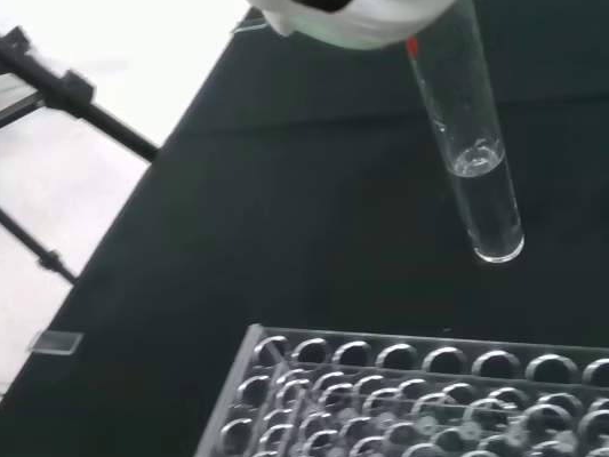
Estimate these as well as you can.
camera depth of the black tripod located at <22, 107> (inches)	27.7
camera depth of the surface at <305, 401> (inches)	16.5
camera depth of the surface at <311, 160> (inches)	23.2
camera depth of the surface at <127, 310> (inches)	21.2
